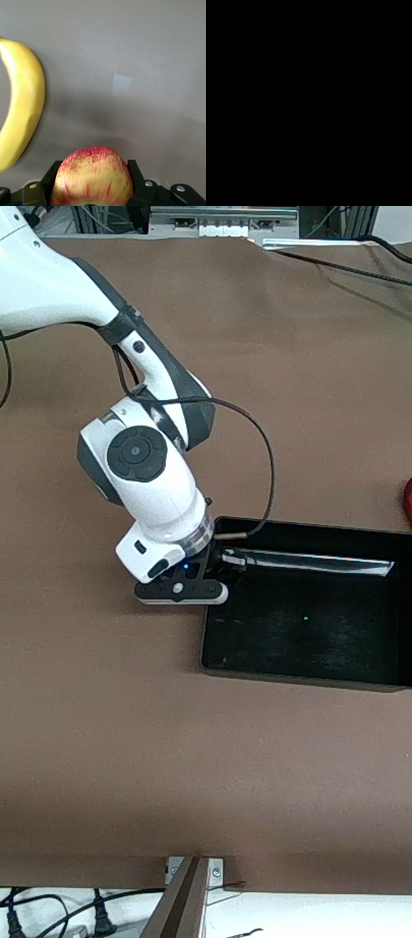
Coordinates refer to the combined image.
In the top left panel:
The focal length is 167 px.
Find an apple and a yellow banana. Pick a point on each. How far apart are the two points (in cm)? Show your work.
Apple: at (92, 173), depth ≈ 11.9 cm
Yellow banana: at (17, 103), depth ≈ 20.8 cm
Gap in the image plane ≈ 11.4 cm
Depth gap = 20.8 - 11.9 = 8.9 cm
Total distance = √(gap in the image plane² + depth gap²) = √(11.4² + 8.9²) = 14.5 cm
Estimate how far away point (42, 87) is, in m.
0.23
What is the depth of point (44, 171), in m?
0.26
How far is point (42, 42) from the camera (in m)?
0.23
